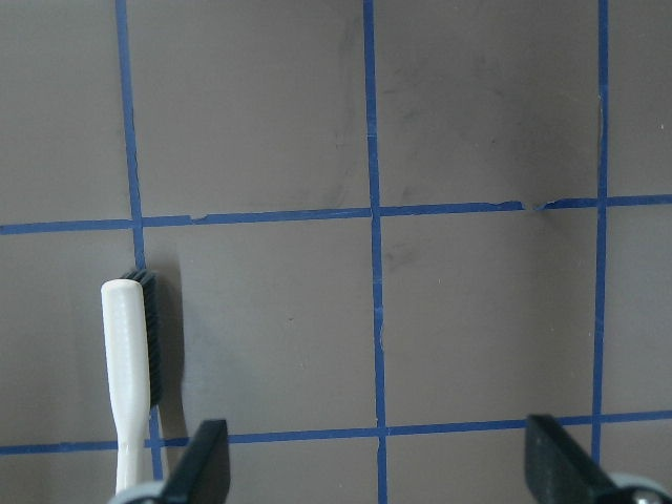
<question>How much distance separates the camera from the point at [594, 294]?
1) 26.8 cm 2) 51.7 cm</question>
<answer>2</answer>
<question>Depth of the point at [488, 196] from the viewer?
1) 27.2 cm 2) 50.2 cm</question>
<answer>2</answer>
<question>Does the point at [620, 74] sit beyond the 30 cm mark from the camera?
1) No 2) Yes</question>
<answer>2</answer>
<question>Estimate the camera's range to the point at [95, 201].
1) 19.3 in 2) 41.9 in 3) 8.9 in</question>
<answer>1</answer>
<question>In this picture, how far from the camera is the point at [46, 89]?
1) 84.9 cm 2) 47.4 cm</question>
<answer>2</answer>
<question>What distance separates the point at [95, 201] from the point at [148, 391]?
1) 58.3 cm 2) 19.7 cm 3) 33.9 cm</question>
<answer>2</answer>
